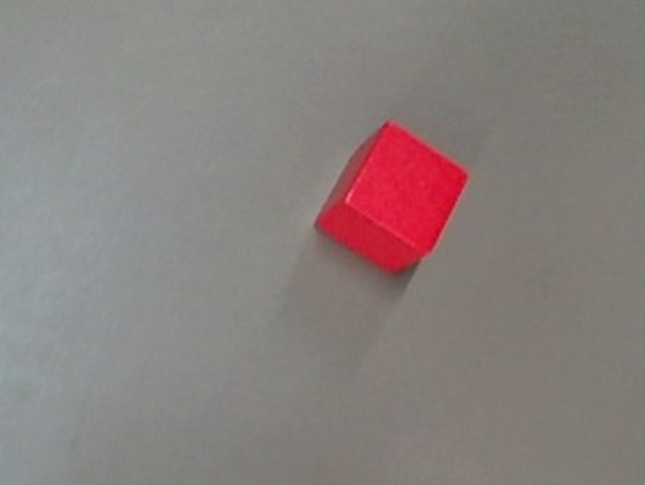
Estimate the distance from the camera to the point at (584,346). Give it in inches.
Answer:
~19.3 in
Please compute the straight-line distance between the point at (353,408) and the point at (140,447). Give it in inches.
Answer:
~4.2 in
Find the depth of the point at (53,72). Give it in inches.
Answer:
~17.0 in
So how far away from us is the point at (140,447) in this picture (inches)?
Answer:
~15.8 in
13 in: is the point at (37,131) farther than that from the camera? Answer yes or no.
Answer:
yes
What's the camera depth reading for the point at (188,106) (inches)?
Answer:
~17.7 in
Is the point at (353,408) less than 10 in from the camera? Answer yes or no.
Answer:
no
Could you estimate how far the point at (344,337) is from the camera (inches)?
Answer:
~17.6 in
